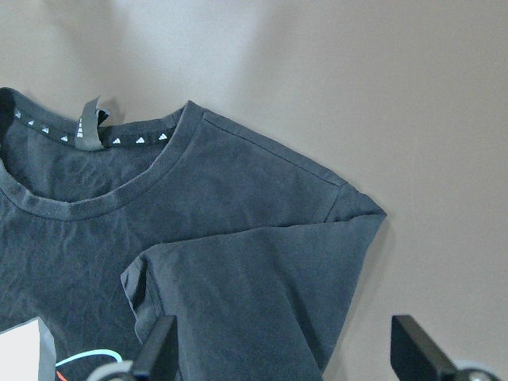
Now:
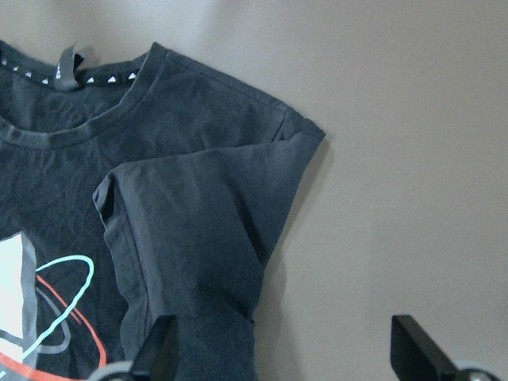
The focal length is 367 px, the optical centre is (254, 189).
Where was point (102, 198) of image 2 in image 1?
[133, 285]
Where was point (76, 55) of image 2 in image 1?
[101, 111]
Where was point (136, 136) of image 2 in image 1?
[169, 207]
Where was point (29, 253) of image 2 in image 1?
[48, 344]
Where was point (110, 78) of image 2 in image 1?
[139, 138]
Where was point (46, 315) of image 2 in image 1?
out of view
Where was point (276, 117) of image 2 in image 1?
[329, 193]
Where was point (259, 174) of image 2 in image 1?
[314, 261]
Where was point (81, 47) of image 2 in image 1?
[104, 99]
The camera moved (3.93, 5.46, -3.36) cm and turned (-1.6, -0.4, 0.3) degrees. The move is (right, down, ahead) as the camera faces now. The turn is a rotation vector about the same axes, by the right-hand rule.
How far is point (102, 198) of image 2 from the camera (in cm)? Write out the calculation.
In image 1: (133, 285)
Lens distortion: small
Without the rotation = (133, 285) rotated by (1.6, 0.4, -0.3) degrees = (137, 275)
Shift in y = 275 − 198 = 77 px
Pixels from centre = 275 − 189 = 86 px
Depth = (focal length × move down − pixels from centre × move ahead) ÷ shift = (367 × 5.46 − 86 × (-3.36)) ÷ 77 = (2003.82 − (-288.96)) ÷ 77 = 2292.78 ÷ 77 = 29.8 cm
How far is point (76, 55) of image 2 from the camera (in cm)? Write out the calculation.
In image 1: (101, 111)
Lens distortion: small
Without the rotation = (101, 111) rotated by (1.6, 0.4, -0.3) degrees = (103, 101)
Shift in y = 101 − 55 = 46 px
Pixels from centre = 101 − 189 = -88 px
Depth = (focal length × move down − pixels from centre × move ahead) ÷ shift = (367 × 5.46 − (-88) × (-3.36)) ÷ 46 = (2003.82 − 295.68) ÷ 46 = 1708.14 ÷ 46 = 37.1 cm
